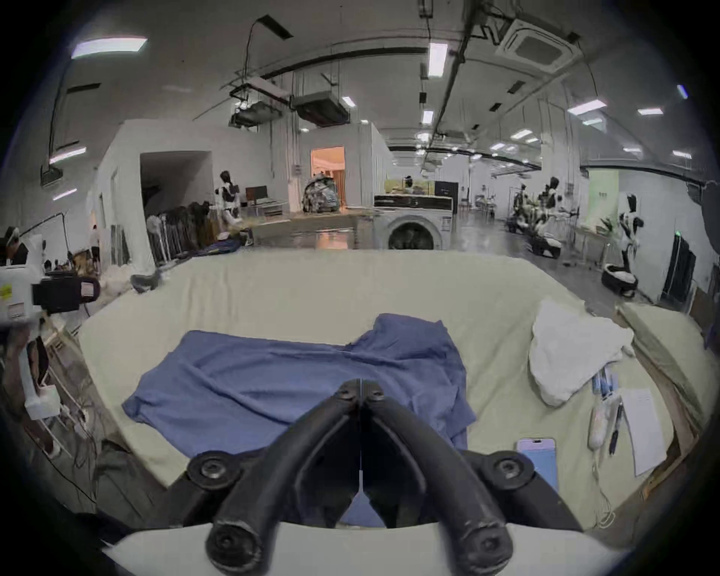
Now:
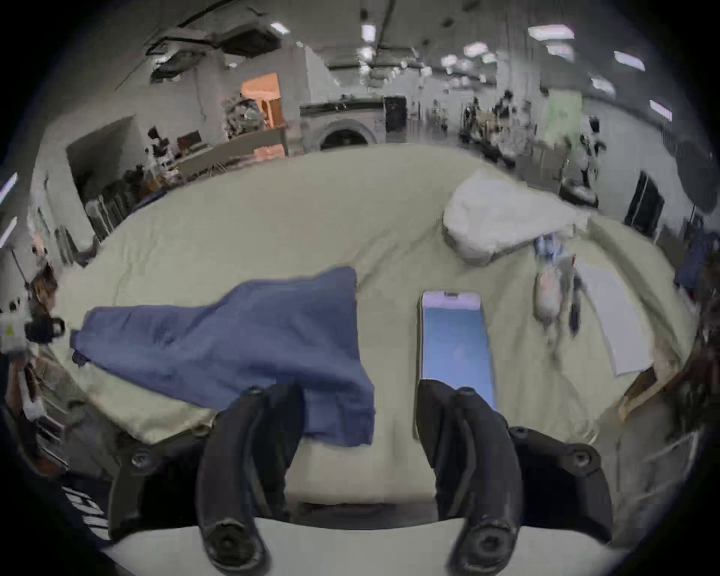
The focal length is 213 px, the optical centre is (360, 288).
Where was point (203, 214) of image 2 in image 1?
[294, 307]
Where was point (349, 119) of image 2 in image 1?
[419, 215]
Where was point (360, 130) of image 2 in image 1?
[427, 226]
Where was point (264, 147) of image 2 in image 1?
[336, 229]
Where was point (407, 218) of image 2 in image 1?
[502, 363]
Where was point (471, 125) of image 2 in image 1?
[518, 213]
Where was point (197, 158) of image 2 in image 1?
[272, 225]
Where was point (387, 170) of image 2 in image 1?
[472, 294]
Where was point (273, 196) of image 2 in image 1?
[371, 310]
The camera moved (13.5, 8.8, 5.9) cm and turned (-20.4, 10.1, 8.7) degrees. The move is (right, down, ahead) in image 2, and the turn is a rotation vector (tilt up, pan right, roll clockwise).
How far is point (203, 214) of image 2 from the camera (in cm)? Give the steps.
Match in image 1: (294, 307)
Lens distortion: too large to triangulate
Estimated depth ≈ 43.1 cm
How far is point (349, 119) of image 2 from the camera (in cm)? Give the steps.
Match in image 1: (419, 215)
Lens distortion: too large to triangulate
Estimated depth ≈ 114.4 cm
